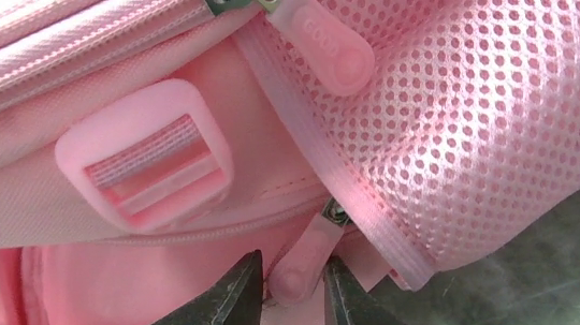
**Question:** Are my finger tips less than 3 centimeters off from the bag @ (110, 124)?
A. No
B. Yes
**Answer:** A

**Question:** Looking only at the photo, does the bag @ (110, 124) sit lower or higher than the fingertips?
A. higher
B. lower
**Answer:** A

